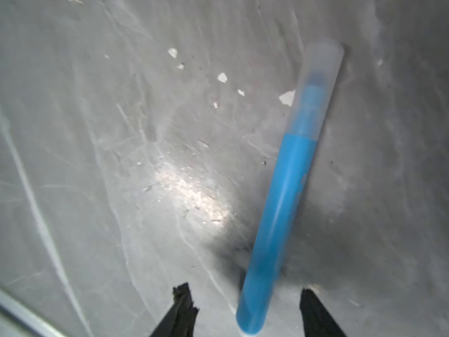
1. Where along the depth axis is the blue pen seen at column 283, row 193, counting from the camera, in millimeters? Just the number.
92
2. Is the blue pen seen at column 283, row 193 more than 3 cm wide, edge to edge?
no
